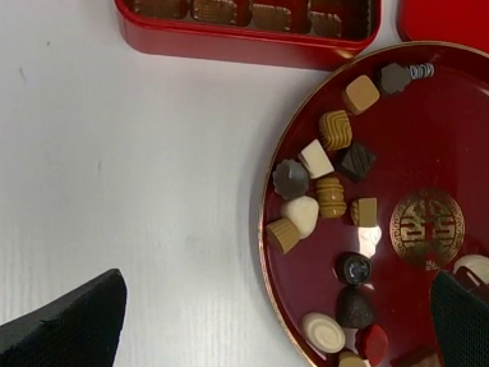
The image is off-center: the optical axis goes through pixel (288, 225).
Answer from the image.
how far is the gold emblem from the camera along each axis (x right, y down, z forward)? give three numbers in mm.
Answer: (119, 3, 426)
